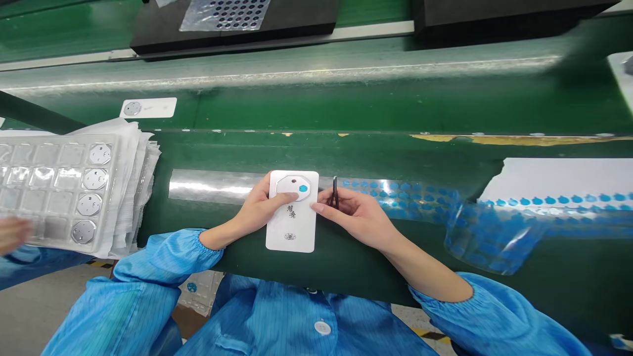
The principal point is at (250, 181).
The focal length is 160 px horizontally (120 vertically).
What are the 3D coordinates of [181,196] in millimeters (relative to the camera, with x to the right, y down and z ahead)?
(-156, 46, 354)

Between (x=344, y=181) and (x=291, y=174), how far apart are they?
0.13m

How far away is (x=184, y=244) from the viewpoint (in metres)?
0.27

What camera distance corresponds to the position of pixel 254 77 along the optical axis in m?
0.37

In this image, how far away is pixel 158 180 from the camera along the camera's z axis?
37.2cm

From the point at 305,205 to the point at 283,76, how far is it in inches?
15.20

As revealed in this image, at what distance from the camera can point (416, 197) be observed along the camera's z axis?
273mm

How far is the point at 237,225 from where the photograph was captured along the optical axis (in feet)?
0.78

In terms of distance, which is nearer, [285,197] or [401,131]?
[285,197]

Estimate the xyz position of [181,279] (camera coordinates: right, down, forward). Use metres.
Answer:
(-0.130, 0.242, 0.292)

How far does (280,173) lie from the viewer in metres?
0.25

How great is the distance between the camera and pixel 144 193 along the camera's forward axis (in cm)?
35.5

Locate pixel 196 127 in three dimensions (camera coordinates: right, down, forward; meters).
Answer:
(-0.131, -0.171, 0.381)

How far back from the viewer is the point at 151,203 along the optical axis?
0.37 m

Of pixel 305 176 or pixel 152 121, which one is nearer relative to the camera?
pixel 305 176

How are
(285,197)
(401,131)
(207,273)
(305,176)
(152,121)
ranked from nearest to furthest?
(285,197) → (305,176) → (401,131) → (152,121) → (207,273)

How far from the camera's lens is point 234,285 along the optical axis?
1.150 ft

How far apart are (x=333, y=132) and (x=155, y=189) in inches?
16.71

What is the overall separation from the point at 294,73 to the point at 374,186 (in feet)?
1.21

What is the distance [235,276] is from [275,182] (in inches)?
13.18

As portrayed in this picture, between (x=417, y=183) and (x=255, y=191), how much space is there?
0.28m

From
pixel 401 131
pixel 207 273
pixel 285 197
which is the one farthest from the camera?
pixel 207 273
